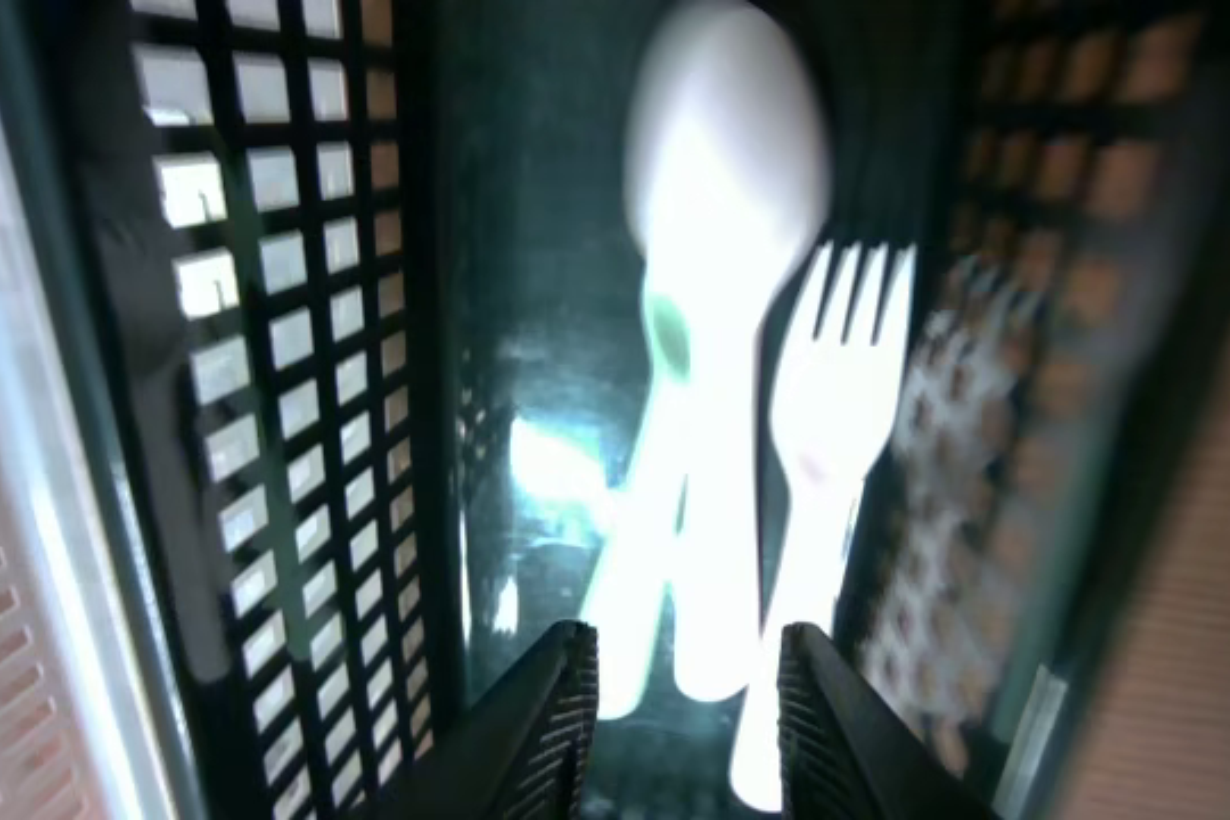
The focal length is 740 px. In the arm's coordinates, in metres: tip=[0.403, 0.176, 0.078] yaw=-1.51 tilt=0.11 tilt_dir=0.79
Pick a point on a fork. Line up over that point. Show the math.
Fork: pixel (839, 372)
Going straight down, the gripper lands at: (709, 451)
Offset right in the picture ~ 0.028 m
Offset up in the picture ~ 0.017 m
Picture right, in the arm's axes = (cos(yaw), sin(yaw)) = (cos(-1.51), sin(-1.51)) = (0.061, -0.998)
Picture up, in the arm's axes = (-sin(yaw), cos(yaw)) = (0.998, 0.061)
Move = offset right * picture right + offset up * picture up = 0.028 * (0.061, -0.998) + 0.017 * (0.998, 0.061) = (0.019, -0.027) m
Goal = tip + move = (0.403, 0.176) + (0.019, -0.027) = (0.422, 0.149) m
Distance to move = sqrt(0.019**2 + (-0.027)**2) = 0.033 m
Lined up before the move (within 0.02 m)? 0.033 >= 0.02, so no
